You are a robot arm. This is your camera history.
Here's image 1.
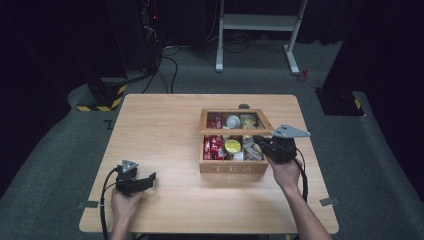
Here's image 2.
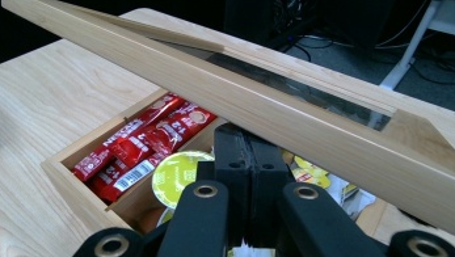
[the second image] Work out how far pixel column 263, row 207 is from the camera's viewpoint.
0.078m
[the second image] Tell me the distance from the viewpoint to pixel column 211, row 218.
0.062m
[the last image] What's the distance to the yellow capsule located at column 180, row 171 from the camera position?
0.204m
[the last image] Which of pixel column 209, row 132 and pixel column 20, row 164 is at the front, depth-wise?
Pixel column 209, row 132
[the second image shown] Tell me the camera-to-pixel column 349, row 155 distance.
0.074m
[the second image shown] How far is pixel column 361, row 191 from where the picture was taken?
0.205m
